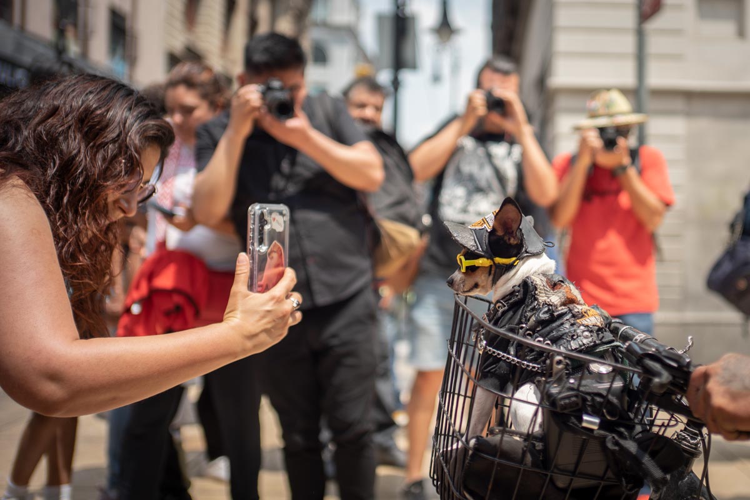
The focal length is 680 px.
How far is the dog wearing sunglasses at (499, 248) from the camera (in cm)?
156.2
